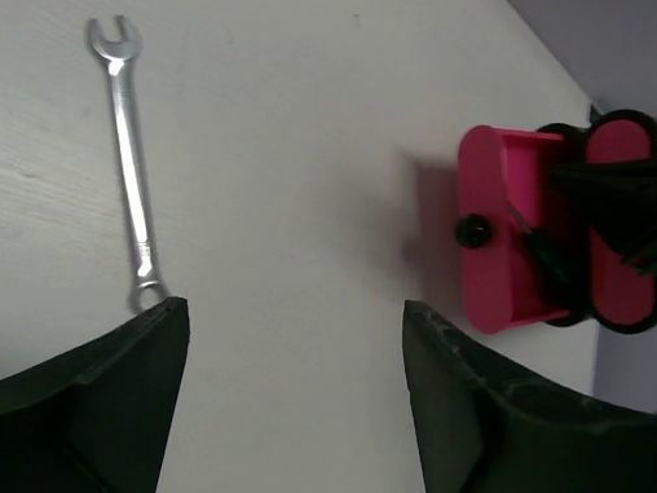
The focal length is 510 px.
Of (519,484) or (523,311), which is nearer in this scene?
(519,484)

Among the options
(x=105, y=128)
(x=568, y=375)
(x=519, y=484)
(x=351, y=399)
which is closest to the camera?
(x=519, y=484)

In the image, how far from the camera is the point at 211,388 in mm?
353

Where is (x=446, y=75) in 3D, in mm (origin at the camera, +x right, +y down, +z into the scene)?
(125, -181, 544)

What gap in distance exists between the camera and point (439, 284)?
0.527 metres

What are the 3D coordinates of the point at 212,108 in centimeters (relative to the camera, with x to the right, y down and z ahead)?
(-8.2, -9.8, 35.8)

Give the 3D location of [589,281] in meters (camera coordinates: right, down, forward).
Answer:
(0.241, 0.032, 0.475)

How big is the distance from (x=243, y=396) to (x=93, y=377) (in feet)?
0.983

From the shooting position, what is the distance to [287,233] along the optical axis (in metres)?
0.401

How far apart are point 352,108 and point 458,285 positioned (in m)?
0.226

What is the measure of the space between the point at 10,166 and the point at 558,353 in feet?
2.256

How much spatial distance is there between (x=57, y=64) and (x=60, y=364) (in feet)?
0.852

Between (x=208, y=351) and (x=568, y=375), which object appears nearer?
(x=208, y=351)

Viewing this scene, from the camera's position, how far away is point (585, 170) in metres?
0.387

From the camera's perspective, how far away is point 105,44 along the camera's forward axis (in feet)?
1.006

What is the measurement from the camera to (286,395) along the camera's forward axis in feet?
1.302

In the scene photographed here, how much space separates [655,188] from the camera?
0.341 m

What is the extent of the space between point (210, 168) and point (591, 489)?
33.2 cm

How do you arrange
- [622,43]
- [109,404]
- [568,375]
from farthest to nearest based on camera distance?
1. [568,375]
2. [622,43]
3. [109,404]

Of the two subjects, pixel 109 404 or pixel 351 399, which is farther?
pixel 351 399

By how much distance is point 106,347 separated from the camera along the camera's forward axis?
101mm

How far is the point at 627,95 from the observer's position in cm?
76.3

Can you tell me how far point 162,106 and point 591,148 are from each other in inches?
14.46
